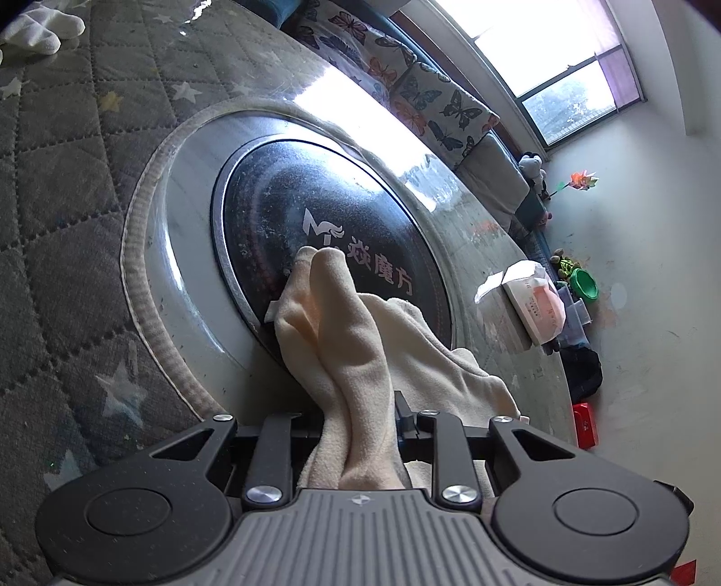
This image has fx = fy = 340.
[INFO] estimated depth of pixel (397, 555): 5 centimetres
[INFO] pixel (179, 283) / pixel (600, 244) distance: 279 centimetres
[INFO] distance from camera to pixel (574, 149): 241 centimetres
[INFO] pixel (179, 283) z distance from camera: 13 centimetres
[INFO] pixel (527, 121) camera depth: 233 centimetres
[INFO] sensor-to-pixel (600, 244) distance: 207 centimetres
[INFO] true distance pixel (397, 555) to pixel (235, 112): 27 centimetres
